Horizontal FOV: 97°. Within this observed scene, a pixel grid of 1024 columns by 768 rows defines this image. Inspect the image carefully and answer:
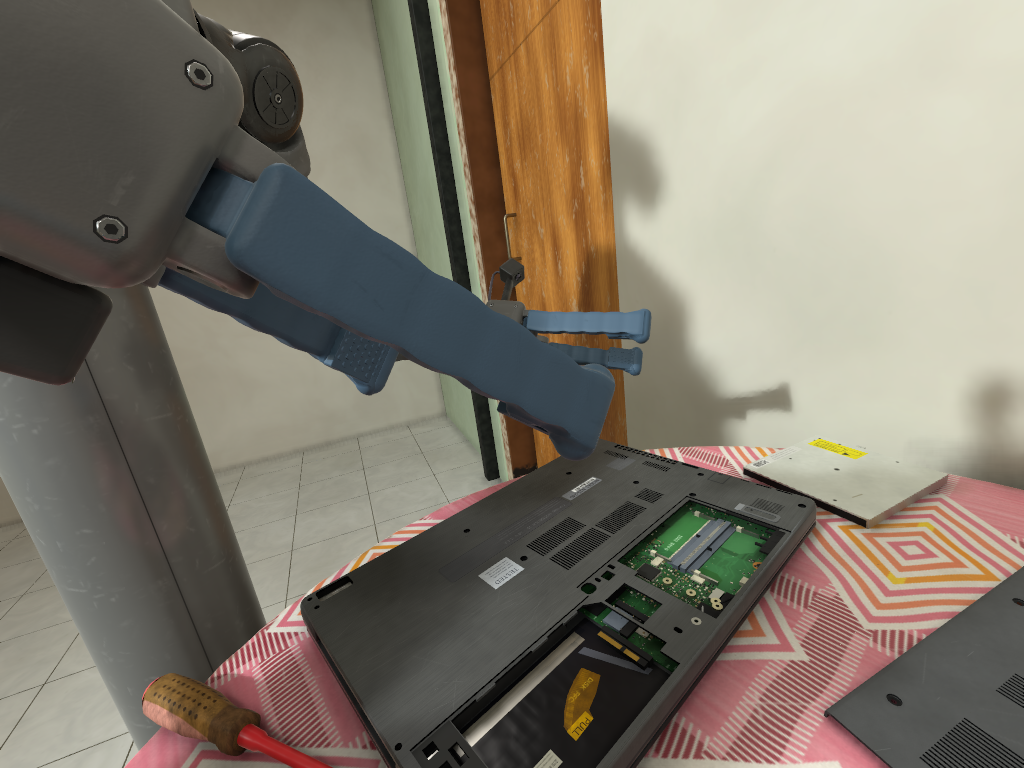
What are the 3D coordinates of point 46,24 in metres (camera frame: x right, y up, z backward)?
(-0.064, 0.050, -0.063)

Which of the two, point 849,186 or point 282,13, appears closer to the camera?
point 849,186

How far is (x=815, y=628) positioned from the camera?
1.019ft

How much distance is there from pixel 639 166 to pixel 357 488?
6.122 feet

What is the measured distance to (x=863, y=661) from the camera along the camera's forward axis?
11.18 inches

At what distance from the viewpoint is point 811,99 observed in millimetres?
532

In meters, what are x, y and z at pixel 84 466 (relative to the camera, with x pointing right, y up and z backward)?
(-0.369, -0.071, -0.394)

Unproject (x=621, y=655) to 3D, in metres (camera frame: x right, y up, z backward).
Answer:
(0.071, -0.176, -0.297)

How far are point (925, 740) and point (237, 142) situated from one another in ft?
1.248

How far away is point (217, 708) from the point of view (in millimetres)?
285

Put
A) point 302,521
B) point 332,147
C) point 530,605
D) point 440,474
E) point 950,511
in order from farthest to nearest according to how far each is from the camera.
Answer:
point 332,147
point 440,474
point 302,521
point 950,511
point 530,605

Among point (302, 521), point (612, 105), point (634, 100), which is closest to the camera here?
point (634, 100)

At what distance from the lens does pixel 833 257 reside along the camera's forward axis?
54.8 centimetres

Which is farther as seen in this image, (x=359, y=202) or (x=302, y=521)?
(x=359, y=202)

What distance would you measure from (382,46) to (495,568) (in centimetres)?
278.9

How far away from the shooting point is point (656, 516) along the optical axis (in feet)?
1.354

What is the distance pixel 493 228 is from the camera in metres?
1.585

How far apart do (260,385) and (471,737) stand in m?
2.664

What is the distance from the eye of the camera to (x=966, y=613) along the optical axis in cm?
30.1

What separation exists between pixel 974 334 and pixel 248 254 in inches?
24.13

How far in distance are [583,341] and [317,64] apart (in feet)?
7.097

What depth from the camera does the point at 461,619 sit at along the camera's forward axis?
0.326 meters

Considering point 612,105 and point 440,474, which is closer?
point 612,105
